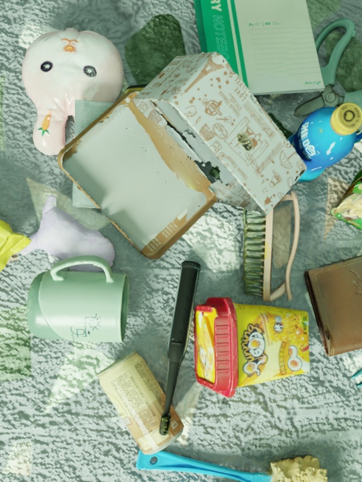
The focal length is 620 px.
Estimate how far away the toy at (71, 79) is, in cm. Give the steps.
Endpoints: (56, 30), (56, 155)
Real size ≈ 15.6 cm
Size in pixels = 155 − 30 = 125 px
Depth = focal length × real size / size in pixels = 620 × 15.6 / 125 = 77.4 cm
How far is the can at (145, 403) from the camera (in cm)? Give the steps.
Endpoints: (116, 361), (168, 445)
Real size ≈ 12.1 cm
Size in pixels = √((168 − 116)² + (445 − 361)²) = 99 px
Depth = focal length × real size / size in pixels = 620 × 12.1 / 99 = 75.8 cm
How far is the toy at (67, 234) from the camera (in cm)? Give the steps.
Endpoints: (39, 226), (113, 261)
Real size ≈ 10.2 cm
Size in pixels = √((113 − 39)² + (261 − 226)²) = 82 px
Depth = focal length × real size / size in pixels = 620 × 10.2 / 82 = 77.1 cm
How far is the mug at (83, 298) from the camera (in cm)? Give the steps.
Endpoints: (27, 297), (128, 297)
Real size ≈ 11.9 cm
Size in pixels = 128 − 27 = 101 px
Depth = focal length × real size / size in pixels = 620 × 11.9 / 101 = 73.0 cm
